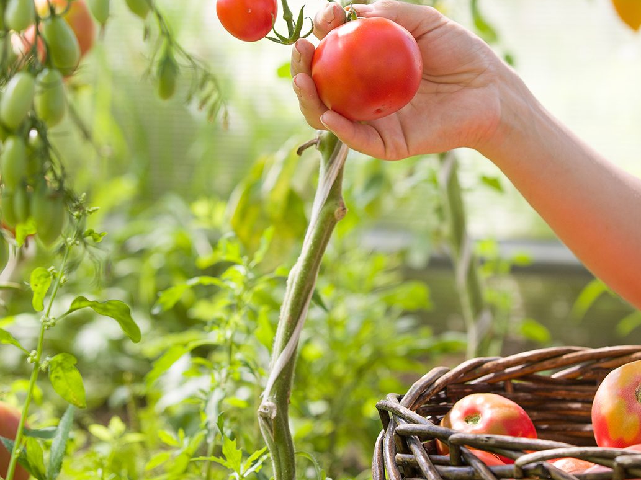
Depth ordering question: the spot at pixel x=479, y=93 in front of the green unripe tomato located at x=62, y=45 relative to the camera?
no

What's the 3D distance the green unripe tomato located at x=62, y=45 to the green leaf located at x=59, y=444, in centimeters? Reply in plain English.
Measured in 3D, the distance from the green unripe tomato located at x=62, y=45 to the green leaf located at x=59, y=444 is 28.6 centimeters.

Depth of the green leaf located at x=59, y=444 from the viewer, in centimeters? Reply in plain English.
The green leaf located at x=59, y=444 appears at a camera distance of 84.2 centimeters.

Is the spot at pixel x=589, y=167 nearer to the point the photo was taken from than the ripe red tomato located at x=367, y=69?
no

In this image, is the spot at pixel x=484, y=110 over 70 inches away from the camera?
no

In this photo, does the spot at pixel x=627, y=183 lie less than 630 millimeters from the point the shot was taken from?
no

